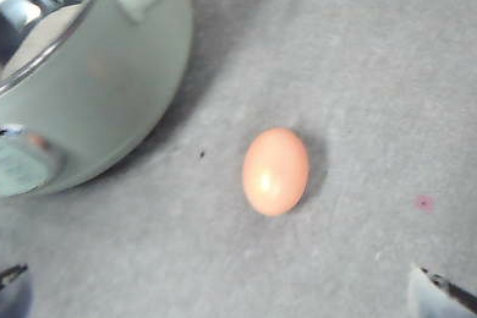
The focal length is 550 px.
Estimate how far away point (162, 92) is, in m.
0.386
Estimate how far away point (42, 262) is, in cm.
41.0
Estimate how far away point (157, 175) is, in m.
0.410
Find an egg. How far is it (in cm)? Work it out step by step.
Pixel: (275, 171)
Opposite edges: (275, 127), (275, 215)
Apparent size = 215 - 127 = 88 px
Real size ≈ 5.7 cm
Depth = focal length * real size / apparent size = 550 * 5.7 / 88 = 35.6 cm
